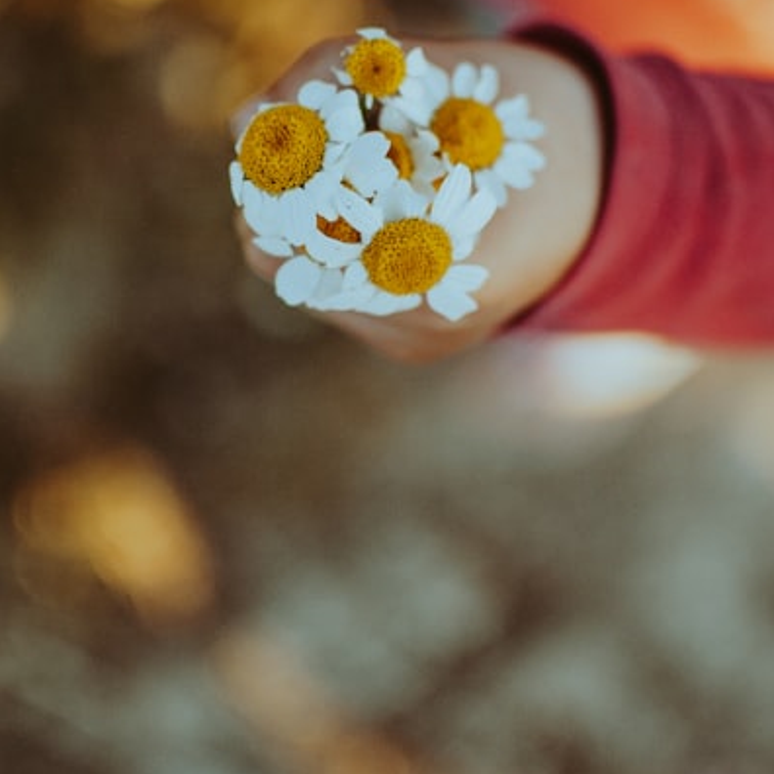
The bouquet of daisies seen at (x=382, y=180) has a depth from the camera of 30.6 centimetres.
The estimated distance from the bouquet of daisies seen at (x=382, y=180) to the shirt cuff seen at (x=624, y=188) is 5.7 centimetres.
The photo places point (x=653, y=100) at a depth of 33.3 centimetres.
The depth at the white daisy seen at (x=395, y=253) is 30.6 centimetres.
